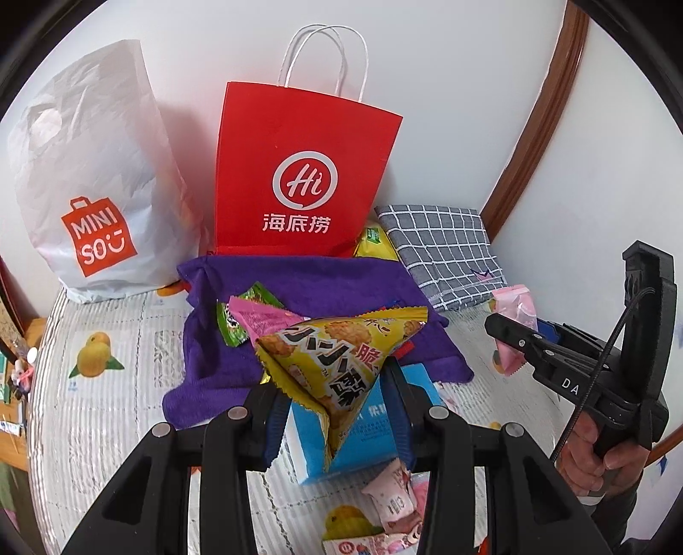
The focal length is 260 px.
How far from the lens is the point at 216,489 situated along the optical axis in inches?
1.69

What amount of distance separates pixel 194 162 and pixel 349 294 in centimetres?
32.4

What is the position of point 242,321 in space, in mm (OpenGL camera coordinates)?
(-95, -26, -253)

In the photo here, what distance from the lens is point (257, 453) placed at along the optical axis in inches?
2.43

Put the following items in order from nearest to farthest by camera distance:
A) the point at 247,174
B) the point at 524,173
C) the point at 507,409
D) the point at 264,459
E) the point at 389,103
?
the point at 264,459 < the point at 247,174 < the point at 507,409 < the point at 389,103 < the point at 524,173

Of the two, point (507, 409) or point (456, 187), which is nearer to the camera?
point (507, 409)

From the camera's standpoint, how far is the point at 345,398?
96 mm

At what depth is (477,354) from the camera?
1.296 ft

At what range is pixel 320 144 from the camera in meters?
0.279

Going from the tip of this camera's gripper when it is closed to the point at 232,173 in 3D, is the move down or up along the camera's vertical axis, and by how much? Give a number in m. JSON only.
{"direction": "up", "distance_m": 0.180}

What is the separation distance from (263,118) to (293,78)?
0.132 metres

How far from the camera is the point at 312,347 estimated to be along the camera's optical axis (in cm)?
9.1

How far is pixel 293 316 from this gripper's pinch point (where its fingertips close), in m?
0.152

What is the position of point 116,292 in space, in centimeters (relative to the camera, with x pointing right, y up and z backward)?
(-30.7, 0.6, -27.1)

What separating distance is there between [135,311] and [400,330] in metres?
0.341

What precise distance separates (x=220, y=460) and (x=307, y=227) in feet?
1.128

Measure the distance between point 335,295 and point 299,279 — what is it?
6.0 centimetres

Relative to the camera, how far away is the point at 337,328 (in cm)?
10.0

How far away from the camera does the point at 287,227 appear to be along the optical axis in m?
0.356

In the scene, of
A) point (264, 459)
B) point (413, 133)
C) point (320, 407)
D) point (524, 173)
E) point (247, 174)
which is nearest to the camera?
point (264, 459)

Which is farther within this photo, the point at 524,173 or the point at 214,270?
the point at 524,173

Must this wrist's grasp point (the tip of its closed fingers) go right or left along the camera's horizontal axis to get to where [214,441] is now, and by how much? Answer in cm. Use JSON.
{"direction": "left", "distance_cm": 3.3}

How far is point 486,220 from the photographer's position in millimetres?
651

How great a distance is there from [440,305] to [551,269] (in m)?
0.415

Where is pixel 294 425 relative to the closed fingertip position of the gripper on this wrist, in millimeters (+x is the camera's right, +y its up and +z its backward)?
(-35, -73, -68)

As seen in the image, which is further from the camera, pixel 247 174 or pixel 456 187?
pixel 456 187

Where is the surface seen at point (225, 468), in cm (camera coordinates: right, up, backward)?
(-2.7, -4.2, -4.9)
